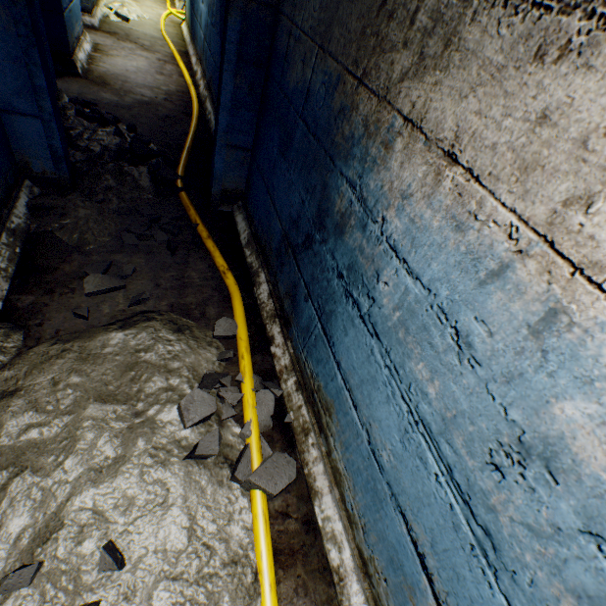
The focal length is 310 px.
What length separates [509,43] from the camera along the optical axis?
73 cm

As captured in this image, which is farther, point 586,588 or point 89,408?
point 89,408

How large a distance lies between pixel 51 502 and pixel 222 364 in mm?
983

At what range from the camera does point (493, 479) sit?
2.68 feet

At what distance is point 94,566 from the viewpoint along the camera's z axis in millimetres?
1204

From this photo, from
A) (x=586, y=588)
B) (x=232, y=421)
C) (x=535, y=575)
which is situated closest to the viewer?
(x=586, y=588)

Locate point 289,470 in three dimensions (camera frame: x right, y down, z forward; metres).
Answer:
(-0.07, 0.90, 1.69)

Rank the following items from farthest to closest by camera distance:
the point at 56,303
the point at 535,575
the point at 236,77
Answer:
the point at 236,77 > the point at 56,303 > the point at 535,575

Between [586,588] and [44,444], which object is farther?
[44,444]

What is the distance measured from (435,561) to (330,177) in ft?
5.10

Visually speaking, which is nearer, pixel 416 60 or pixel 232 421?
pixel 416 60

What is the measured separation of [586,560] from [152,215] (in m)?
3.12

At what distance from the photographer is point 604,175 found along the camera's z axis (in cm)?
59

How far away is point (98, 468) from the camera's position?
139 centimetres

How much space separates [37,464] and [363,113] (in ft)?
6.65

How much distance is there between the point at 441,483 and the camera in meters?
0.97

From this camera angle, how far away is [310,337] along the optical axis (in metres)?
1.81

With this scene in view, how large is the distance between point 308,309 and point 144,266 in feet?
4.55

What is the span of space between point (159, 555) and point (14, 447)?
2.65 feet

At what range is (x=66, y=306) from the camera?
1988mm

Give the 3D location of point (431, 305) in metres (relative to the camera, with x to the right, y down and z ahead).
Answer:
(0.41, 0.01, 0.98)

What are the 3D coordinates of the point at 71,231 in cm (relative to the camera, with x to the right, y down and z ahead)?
(-172, -53, 235)

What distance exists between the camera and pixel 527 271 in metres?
0.72
